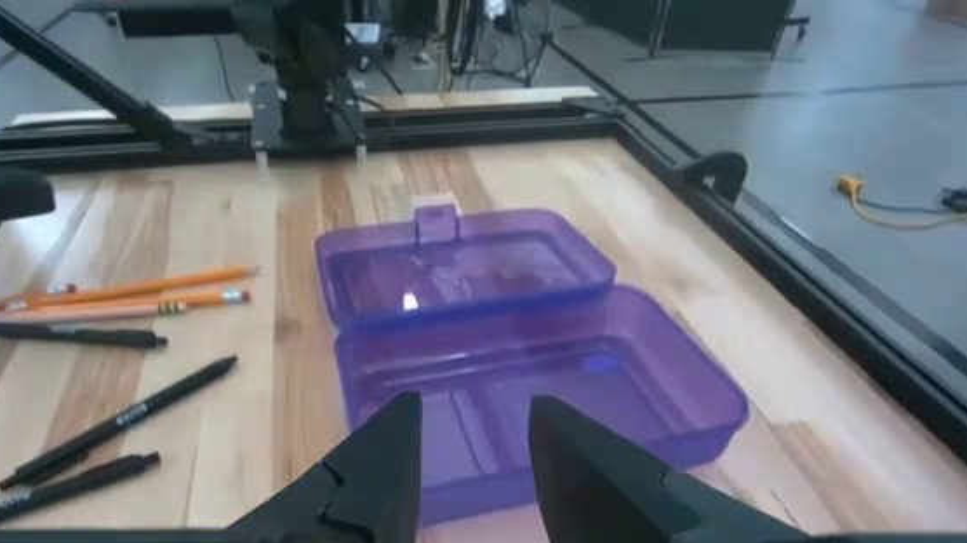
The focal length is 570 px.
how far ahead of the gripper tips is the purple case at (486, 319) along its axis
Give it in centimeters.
27.0 cm
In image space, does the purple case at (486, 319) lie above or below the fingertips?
above
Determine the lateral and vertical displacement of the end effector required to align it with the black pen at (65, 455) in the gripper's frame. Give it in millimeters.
217 mm to the left / 129 mm down
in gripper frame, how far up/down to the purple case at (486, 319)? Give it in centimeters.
8.2 cm down
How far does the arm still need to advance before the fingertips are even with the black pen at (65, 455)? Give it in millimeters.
175 mm
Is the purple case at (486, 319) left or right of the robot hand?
right
